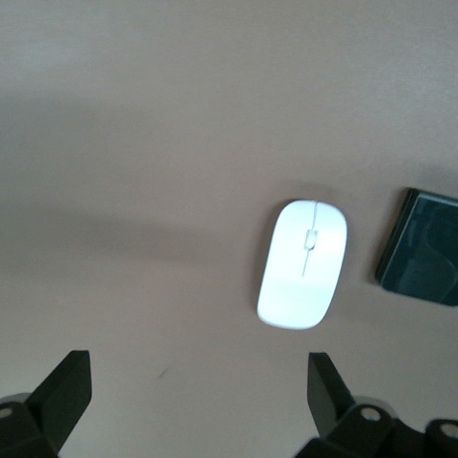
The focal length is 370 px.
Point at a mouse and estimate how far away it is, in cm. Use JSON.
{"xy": [307, 248], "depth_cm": 27.9}
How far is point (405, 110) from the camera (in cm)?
26.4
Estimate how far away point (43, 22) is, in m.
0.259
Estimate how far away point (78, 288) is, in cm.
32.6
